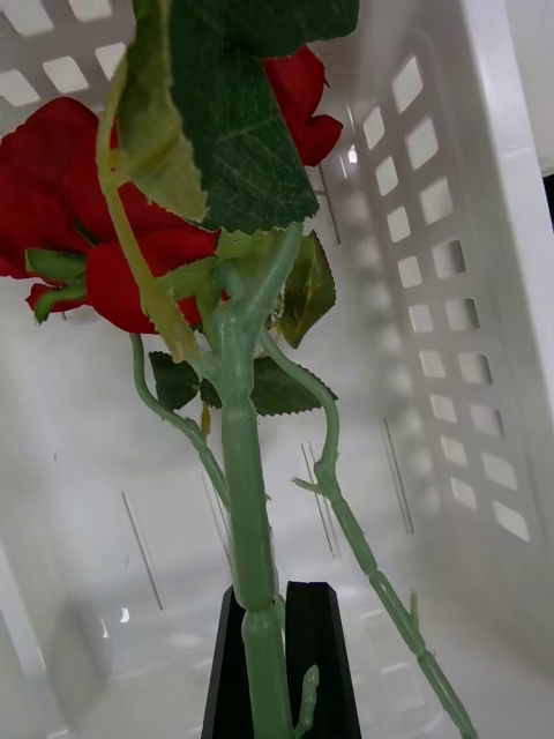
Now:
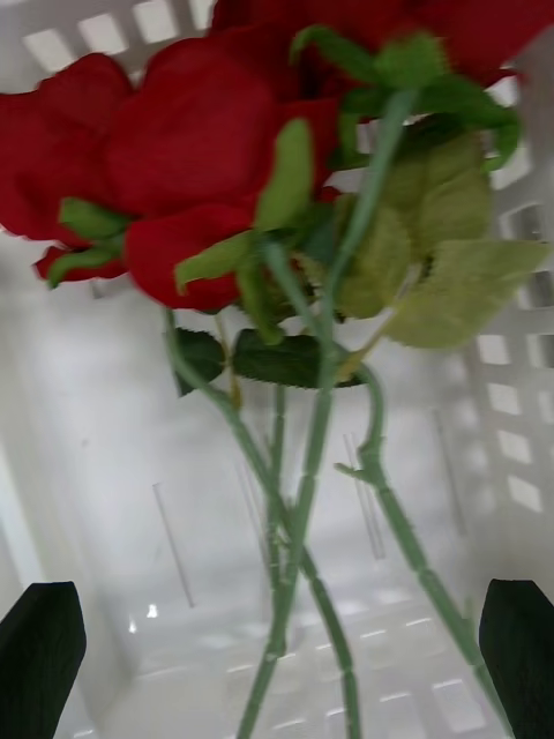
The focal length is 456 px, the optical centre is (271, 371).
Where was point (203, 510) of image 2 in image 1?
[170, 518]
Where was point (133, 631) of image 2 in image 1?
[106, 636]
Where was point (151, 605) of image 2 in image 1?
[124, 610]
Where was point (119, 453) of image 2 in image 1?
[88, 466]
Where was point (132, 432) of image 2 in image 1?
[100, 446]
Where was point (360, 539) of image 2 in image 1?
[318, 540]
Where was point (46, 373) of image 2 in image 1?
[16, 392]
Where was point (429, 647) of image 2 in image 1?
[382, 636]
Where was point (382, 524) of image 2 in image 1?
[338, 525]
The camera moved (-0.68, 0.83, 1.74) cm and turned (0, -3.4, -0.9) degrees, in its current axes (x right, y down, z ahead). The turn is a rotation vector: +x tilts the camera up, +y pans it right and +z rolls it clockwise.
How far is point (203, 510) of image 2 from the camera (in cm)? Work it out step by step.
Same point in image 1: (170, 518)
Lens distortion: small
Corrected for the turn = (170, 518) rotated by (0, 3.4, 0.9) degrees = (196, 515)
Disparity in x = 196 - 203 = -7 px, too small to triangulate
Depth ~ 24.7 cm
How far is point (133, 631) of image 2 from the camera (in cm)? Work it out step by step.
Same point in image 1: (106, 636)
Lens distortion: small
Corrected for the turn = (106, 636) rotated by (0, 3.4, 0.9) degrees = (132, 628)
Disparity in y = 628 - 631 = -3 px, too small to triangulate
Depth ~ 25.3 cm
